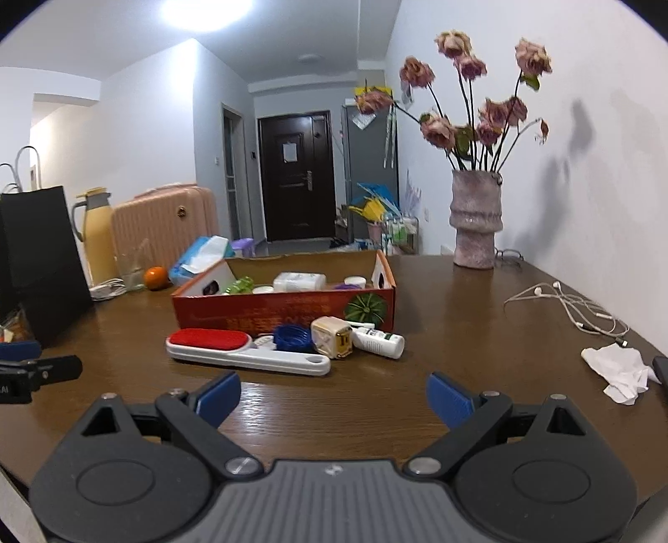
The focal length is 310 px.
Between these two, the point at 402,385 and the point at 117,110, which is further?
the point at 117,110

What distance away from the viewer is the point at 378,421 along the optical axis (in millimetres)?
275

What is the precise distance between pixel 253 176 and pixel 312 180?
95.5cm

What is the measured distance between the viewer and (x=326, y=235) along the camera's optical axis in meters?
5.029

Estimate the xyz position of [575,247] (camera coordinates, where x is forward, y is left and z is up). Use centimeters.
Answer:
(54.0, -54.1, 12.3)

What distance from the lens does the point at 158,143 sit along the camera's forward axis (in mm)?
2474

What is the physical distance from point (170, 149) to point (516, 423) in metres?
3.344

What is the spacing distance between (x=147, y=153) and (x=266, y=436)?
3.357 m

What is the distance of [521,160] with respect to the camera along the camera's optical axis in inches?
28.16

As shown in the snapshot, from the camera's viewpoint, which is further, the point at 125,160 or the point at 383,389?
the point at 125,160

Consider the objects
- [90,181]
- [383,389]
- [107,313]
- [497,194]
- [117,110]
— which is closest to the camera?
[383,389]

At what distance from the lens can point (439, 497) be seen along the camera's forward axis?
4.6 centimetres

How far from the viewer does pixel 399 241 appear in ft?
7.170

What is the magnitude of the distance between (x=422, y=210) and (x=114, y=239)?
6.356 feet

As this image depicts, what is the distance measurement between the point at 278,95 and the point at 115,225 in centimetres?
463.9

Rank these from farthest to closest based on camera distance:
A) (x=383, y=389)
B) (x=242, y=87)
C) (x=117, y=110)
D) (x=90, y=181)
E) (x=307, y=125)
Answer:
(x=307, y=125) → (x=242, y=87) → (x=90, y=181) → (x=117, y=110) → (x=383, y=389)

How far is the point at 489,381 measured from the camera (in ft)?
1.020

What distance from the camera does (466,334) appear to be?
1.365 ft

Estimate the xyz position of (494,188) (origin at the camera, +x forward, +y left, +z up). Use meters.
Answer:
(0.617, -0.369, 0.263)

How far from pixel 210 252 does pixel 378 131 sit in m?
2.843

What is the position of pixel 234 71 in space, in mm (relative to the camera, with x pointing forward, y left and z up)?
(3260, 1394, 3186)

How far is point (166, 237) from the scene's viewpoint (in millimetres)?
714

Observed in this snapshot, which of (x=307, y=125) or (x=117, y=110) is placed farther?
(x=307, y=125)
